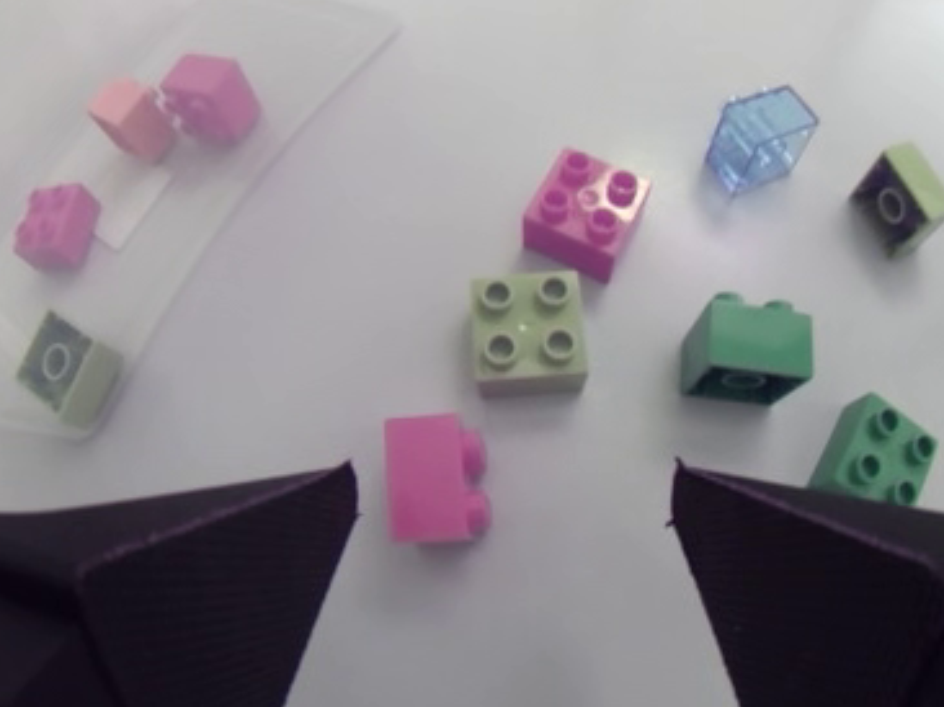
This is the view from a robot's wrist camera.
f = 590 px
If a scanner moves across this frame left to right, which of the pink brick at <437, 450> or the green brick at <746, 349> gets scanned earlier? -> the pink brick
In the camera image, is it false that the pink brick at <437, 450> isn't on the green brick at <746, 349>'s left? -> yes
